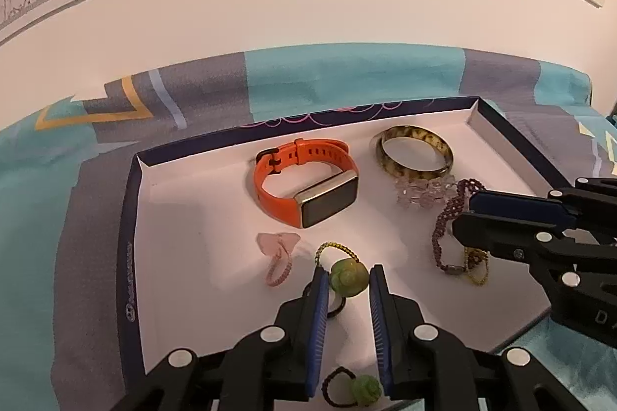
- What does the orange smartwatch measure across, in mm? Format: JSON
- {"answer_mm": 65}
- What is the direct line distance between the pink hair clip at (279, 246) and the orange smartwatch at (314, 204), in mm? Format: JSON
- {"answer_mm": 31}
